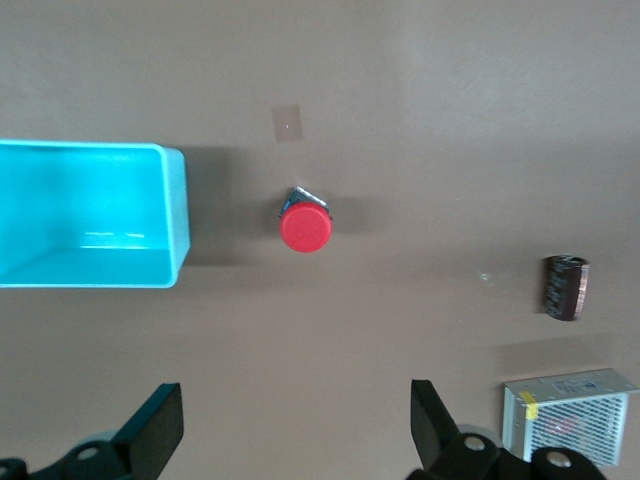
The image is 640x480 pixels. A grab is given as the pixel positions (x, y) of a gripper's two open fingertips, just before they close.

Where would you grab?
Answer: [[268, 223], [340, 214]]

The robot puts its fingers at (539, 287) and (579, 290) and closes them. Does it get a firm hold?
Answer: Yes

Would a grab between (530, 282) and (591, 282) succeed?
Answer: Yes

